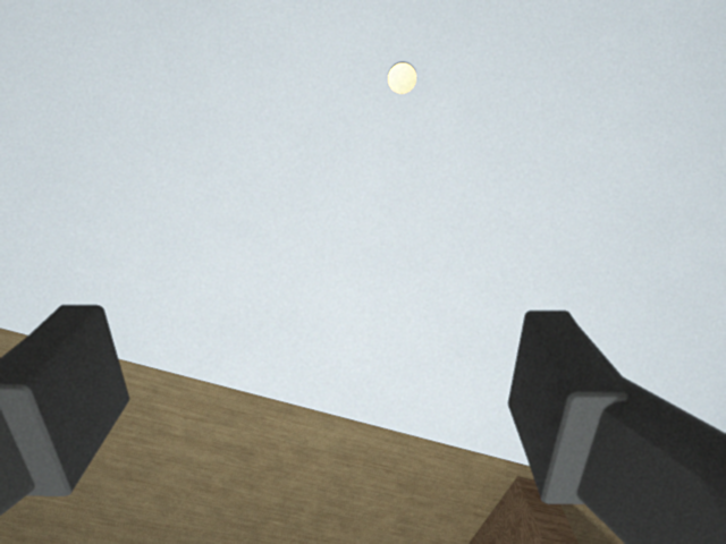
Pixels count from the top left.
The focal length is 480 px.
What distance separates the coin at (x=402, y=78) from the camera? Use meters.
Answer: 0.346 m
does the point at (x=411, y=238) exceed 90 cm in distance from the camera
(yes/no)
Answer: no
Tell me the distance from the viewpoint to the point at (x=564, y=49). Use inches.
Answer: 13.5 in
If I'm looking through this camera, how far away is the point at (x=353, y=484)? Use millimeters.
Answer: 1606 mm
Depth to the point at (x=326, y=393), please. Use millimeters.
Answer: 475 mm
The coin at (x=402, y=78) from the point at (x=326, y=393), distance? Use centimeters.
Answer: 29.5 cm
